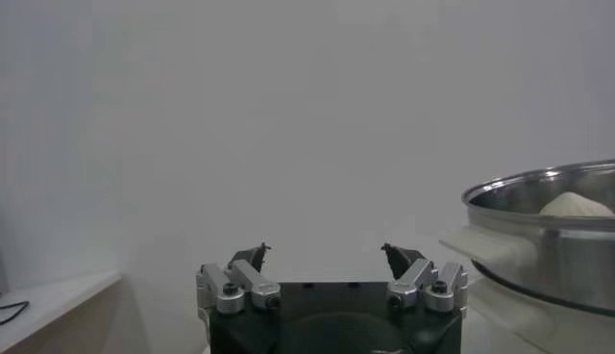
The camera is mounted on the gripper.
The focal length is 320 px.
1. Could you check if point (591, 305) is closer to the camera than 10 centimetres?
no
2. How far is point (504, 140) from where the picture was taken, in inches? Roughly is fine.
That's 24 inches.
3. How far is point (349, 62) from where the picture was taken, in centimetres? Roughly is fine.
Point (349, 62) sits about 59 centimetres away.
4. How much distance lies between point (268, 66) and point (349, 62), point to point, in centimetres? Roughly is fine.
~15 centimetres
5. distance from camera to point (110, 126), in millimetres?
Close to 604 millimetres.
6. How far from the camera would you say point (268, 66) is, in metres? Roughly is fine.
I'd estimate 0.59 metres.
